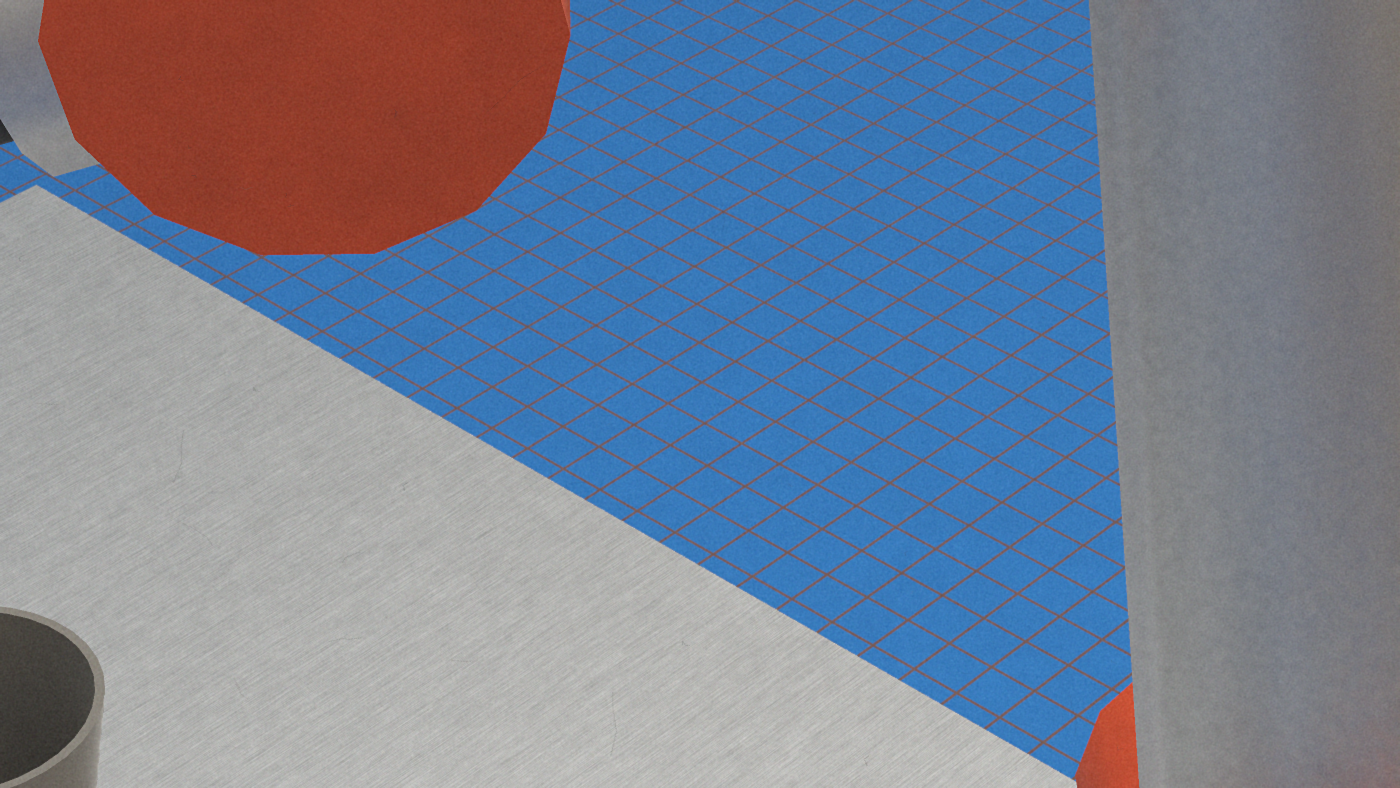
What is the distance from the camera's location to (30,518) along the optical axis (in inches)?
51.96

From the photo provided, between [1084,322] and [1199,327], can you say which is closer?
[1199,327]

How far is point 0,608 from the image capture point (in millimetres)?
1143

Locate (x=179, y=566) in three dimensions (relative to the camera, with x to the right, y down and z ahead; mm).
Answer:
(-183, 61, 1297)

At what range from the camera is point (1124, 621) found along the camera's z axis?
2727 millimetres

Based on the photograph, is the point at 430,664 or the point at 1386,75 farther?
the point at 430,664

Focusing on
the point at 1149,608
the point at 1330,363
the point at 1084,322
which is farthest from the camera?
the point at 1084,322

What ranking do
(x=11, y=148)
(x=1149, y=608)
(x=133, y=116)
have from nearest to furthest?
(x=133, y=116) < (x=1149, y=608) < (x=11, y=148)

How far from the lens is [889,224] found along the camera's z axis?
124.66 inches

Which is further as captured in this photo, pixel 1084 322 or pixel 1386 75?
pixel 1084 322

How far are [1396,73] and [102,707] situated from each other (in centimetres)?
49.7

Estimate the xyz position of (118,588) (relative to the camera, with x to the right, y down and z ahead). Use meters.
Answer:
(-0.203, 0.068, 1.287)

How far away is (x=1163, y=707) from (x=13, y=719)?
1.404 ft

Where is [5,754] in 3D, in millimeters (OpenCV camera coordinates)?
(-219, 114, 1164)

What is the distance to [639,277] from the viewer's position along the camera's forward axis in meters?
3.100

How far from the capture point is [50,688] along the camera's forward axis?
1.146m

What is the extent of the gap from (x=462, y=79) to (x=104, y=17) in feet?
0.233

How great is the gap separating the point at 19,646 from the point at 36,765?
1.67 inches

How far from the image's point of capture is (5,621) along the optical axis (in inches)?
44.99

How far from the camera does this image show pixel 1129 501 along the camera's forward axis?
0.862 meters

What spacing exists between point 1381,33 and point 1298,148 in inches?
1.17

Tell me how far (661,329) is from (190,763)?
1838 millimetres

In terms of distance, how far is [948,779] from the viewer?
1.205 metres
